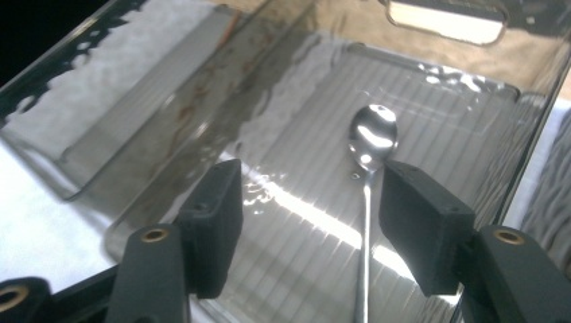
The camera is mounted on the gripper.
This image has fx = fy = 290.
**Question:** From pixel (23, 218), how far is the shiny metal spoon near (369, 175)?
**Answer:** Estimated: 0.307 m.

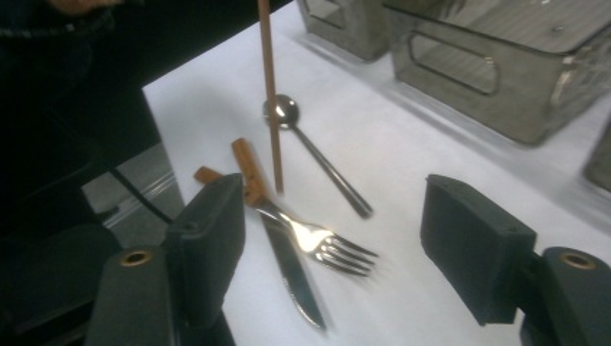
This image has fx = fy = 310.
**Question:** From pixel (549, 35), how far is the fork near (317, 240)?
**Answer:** Estimated: 0.283 m.

